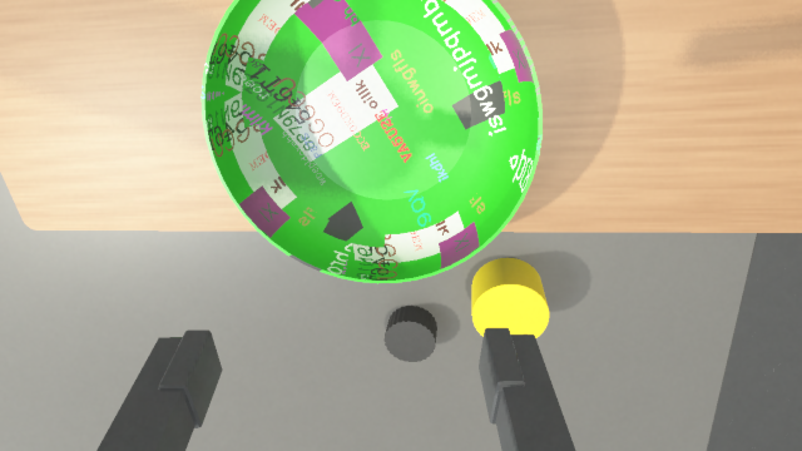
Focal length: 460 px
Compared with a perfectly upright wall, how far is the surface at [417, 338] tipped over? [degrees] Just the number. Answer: 90
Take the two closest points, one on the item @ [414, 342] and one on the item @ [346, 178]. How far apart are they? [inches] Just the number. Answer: 2.3
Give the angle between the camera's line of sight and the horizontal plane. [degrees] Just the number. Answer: 63
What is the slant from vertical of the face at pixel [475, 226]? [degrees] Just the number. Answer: 23
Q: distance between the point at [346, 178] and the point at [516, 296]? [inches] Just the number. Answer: 5.2
